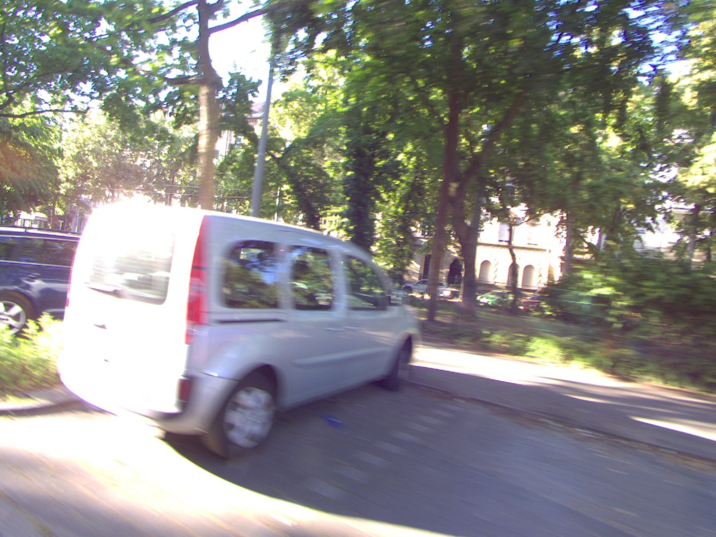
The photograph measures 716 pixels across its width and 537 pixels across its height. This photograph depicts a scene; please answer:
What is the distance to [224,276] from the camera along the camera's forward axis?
301cm

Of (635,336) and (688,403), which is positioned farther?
(635,336)

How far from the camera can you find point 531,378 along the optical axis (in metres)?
6.84

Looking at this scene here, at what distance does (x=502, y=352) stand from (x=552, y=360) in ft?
3.00

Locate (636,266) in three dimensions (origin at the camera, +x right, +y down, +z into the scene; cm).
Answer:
(521, -2, 837)

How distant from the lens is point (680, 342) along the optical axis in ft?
26.5

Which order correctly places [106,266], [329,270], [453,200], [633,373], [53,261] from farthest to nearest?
[453,200] → [633,373] → [53,261] → [329,270] → [106,266]

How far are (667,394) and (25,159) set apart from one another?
116 ft

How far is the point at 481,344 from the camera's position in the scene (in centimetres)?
911

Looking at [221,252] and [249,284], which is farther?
[249,284]

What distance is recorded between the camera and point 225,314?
9.89 ft

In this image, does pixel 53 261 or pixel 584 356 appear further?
pixel 584 356

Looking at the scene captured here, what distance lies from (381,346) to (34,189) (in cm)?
2979

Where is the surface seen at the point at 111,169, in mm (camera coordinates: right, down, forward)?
(-21165, -8160, 37752)

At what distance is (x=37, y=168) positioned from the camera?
2855 centimetres

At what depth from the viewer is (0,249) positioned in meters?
5.82

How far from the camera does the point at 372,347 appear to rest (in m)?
4.77

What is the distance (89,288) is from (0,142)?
30.5 metres

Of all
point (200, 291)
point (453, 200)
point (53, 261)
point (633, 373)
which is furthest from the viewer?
point (453, 200)

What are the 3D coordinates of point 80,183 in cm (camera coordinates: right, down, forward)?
(-2876, -843, 4547)

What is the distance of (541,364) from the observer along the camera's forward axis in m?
8.19

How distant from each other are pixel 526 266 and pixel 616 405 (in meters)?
37.3

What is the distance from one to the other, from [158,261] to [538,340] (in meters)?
7.16
